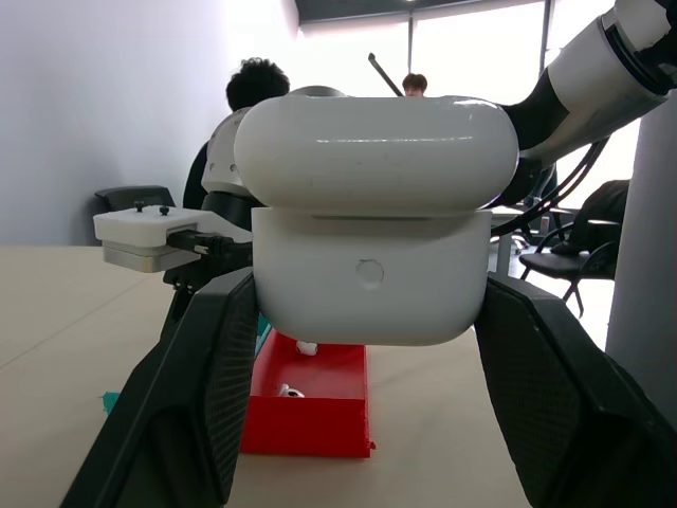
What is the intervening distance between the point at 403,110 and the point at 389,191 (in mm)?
14

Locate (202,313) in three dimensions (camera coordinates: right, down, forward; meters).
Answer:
(-0.024, 0.010, 0.072)

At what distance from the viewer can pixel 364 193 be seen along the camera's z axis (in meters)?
0.073

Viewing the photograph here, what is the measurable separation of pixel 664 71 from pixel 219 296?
30.6 centimetres

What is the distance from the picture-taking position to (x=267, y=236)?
0.087m

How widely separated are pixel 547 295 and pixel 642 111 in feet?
0.920

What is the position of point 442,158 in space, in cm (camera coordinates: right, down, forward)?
(1.8, -1.7, 7.0)

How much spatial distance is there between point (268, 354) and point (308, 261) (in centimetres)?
20.3

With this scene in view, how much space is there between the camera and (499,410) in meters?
0.083

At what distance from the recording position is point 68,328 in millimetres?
383

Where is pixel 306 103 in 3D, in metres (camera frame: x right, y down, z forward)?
(-0.006, -0.028, 0.076)

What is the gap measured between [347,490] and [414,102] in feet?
0.629

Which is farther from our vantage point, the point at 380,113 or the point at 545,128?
the point at 545,128

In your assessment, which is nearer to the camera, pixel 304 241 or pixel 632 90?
pixel 304 241

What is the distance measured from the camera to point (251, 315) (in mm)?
87

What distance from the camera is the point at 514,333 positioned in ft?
0.251

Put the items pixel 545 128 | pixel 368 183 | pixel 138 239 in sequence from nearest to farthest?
pixel 368 183
pixel 138 239
pixel 545 128

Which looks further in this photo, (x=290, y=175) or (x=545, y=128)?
(x=545, y=128)

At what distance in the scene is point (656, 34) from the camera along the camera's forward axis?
0.792 ft

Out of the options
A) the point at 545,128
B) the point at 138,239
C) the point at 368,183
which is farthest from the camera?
the point at 545,128

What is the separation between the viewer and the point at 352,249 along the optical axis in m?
0.084

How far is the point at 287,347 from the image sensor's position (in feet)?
1.046
